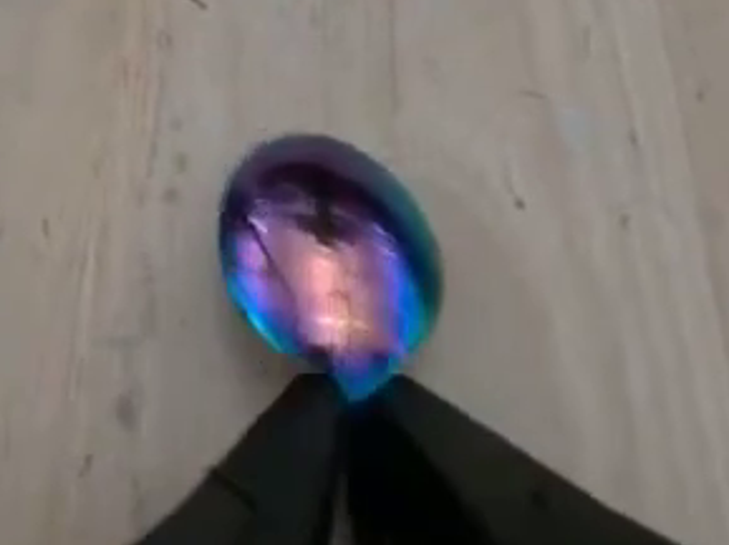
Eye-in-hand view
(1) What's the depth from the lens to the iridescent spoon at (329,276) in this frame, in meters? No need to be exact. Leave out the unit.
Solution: 0.09
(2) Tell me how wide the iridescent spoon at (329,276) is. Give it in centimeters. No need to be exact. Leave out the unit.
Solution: 3
